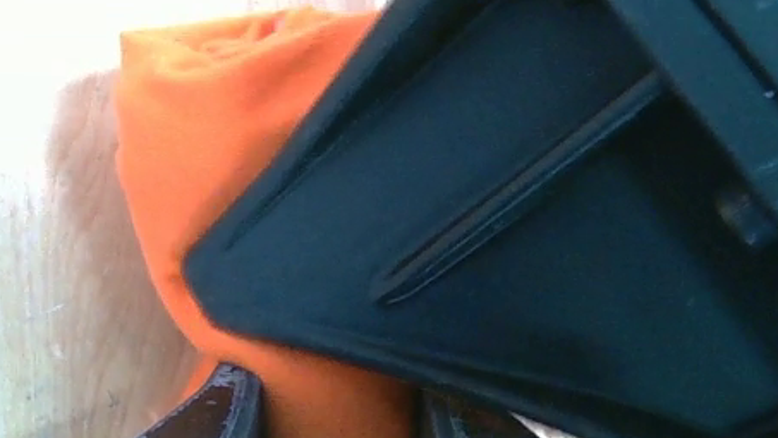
does the gripper's pointing line pass within 3 centimetres of the orange fabric near x=220, y=79
No.
